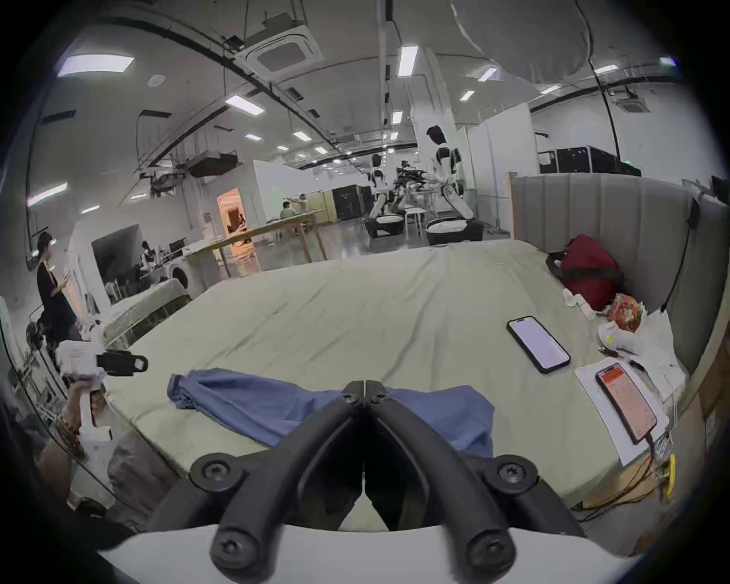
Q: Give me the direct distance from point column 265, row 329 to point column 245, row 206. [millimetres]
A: Just about 7607 millimetres.
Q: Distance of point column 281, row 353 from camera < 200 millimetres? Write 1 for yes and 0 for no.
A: 0
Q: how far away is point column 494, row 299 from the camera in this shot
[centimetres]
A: Roughly 52.1 centimetres.
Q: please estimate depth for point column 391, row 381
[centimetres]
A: Point column 391, row 381 sits about 35.6 centimetres away.
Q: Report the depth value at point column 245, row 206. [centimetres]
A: 638.4 centimetres.
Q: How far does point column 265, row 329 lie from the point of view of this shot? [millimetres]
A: It's 606 millimetres away.
